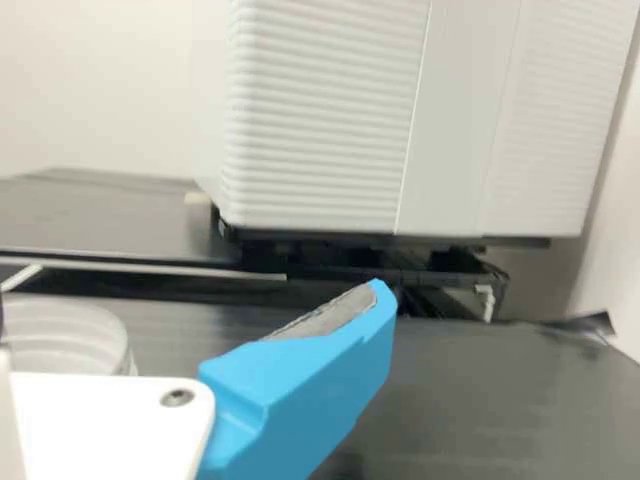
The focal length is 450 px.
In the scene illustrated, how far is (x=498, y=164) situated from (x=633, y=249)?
13.7cm

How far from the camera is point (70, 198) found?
1.893 ft

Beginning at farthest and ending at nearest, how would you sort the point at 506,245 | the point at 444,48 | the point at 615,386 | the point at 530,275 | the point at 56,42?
the point at 56,42, the point at 530,275, the point at 506,245, the point at 444,48, the point at 615,386

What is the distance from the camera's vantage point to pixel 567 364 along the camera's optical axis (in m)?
0.241

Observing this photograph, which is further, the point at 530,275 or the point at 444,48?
the point at 530,275

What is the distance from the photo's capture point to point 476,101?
0.316 meters

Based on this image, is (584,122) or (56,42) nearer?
(584,122)

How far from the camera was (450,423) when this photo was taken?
18.3cm

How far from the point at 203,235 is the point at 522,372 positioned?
0.332 m

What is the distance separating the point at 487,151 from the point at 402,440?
0.760 ft

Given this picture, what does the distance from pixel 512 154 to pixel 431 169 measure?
0.064 m

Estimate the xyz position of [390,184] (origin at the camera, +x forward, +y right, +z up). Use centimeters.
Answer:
(32.4, 5.1, 4.0)

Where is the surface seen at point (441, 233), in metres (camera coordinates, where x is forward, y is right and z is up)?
(0.348, 0.094, 0.005)

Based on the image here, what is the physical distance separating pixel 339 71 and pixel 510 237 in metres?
0.196

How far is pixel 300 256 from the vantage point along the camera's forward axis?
0.401m

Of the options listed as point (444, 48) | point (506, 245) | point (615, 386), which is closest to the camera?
point (615, 386)

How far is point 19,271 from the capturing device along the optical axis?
1.230 feet

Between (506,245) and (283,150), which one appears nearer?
(283,150)

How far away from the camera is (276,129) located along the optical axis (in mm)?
295

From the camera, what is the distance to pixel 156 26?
0.937 meters

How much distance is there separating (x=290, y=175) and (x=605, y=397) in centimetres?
21.7

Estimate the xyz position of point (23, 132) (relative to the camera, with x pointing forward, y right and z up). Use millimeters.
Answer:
(965, -631, 228)

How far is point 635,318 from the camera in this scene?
363 millimetres
